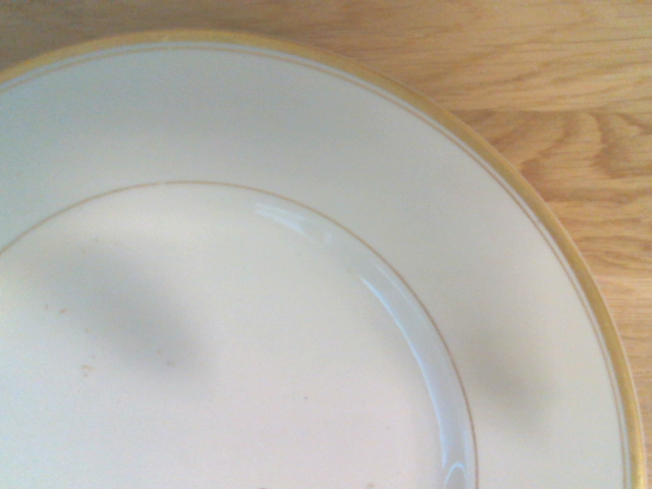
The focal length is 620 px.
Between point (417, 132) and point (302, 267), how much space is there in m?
0.06

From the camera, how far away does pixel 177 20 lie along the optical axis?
0.21 m

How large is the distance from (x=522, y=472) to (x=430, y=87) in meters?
0.12

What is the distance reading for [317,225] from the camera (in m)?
0.20

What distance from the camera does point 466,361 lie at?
0.622 ft

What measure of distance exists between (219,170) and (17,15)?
3.56 inches

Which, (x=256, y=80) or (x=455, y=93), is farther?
(x=455, y=93)

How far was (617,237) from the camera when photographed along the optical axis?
7.83 inches

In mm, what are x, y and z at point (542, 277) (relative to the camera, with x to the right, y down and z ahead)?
(63, 11, 182)

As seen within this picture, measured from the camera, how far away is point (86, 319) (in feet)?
0.66

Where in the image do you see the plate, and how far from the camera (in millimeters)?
(489, 254), 184 millimeters

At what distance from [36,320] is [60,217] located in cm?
3.5

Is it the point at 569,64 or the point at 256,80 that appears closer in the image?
the point at 256,80

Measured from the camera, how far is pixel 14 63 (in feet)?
0.68

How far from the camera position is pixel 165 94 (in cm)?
18.2

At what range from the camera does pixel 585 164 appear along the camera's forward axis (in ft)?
0.66

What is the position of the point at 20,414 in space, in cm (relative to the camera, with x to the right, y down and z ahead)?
(-9.9, 5.7, 20.1)
